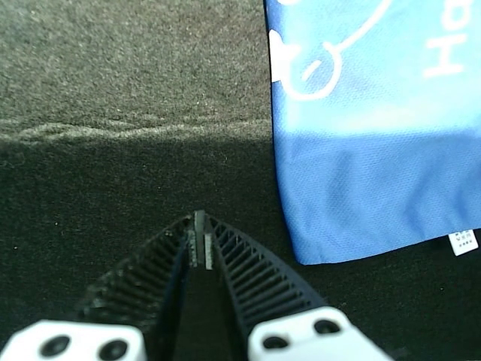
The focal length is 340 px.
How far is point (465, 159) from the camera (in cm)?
19.8
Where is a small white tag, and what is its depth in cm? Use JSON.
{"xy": [465, 241], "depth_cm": 21.6}
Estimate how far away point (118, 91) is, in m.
0.17
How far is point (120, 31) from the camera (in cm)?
16.4
